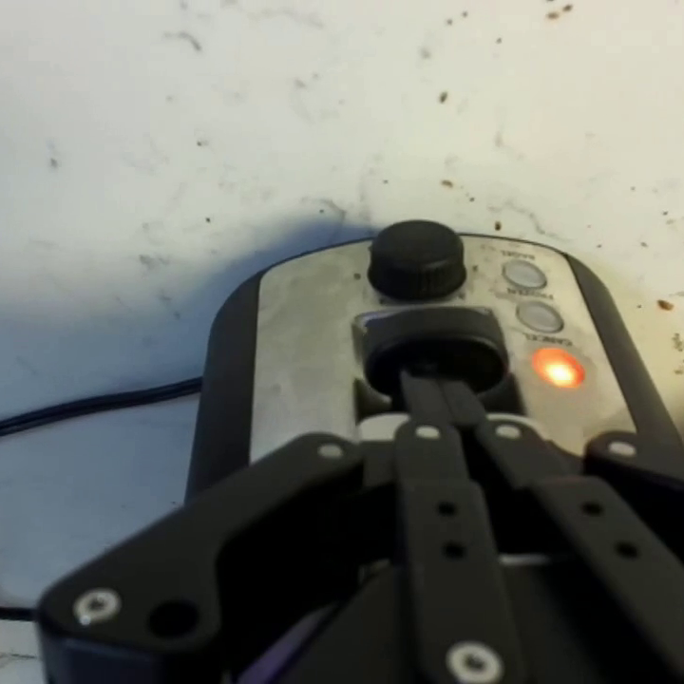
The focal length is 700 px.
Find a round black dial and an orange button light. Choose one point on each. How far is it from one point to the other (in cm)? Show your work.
Round black dial: at (418, 260), depth ≈ 19.2 cm
Orange button light: at (558, 368), depth ≈ 17.8 cm
Difference in the image plane ≈ 4.4 cm
Depth difference = 19.2 − 17.8 = 1.4 cm
Distance = √(difference in the image plane² + depth difference²) = √(4.4² + 1.4²) = 4.6 cm
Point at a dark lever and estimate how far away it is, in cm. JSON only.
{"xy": [435, 331], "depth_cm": 18.5}
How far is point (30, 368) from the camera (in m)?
0.294
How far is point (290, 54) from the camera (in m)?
0.211
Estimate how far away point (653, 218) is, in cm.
23.9
